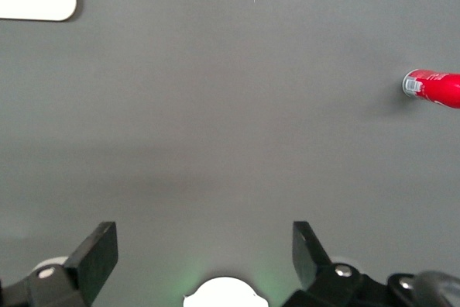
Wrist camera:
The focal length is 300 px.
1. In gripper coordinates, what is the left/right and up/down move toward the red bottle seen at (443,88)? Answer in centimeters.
33.2 centimeters to the right and 6.9 centimeters up.
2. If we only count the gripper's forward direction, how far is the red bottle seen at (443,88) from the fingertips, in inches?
Roughly 11.3 inches.
